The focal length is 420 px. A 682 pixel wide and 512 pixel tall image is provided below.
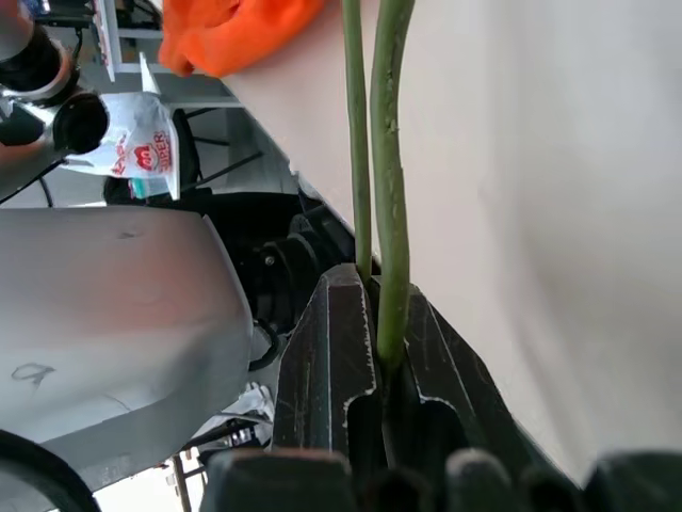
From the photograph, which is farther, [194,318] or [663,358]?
[194,318]

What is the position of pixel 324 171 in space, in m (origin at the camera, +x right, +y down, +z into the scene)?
(-0.004, -0.038, 0.199)

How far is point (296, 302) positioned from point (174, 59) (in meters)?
0.210

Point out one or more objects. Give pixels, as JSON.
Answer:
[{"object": "wire", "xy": [388, 160]}]

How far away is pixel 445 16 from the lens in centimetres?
11.8

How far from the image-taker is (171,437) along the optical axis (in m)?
0.290

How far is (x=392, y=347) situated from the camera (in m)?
0.065

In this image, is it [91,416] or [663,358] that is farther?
[91,416]

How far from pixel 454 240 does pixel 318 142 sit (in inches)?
3.73

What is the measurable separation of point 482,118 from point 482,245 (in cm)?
3.6

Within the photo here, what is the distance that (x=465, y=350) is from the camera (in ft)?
0.218

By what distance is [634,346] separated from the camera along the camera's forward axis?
91 mm

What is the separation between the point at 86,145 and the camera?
387mm

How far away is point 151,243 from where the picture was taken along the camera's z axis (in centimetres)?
31.1

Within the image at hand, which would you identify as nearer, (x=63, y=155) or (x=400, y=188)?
(x=400, y=188)

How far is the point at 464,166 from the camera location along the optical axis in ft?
0.406

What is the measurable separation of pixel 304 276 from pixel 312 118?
17.9 centimetres

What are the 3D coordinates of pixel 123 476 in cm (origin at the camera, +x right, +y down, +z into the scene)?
(-14.1, 15.2, 27.8)
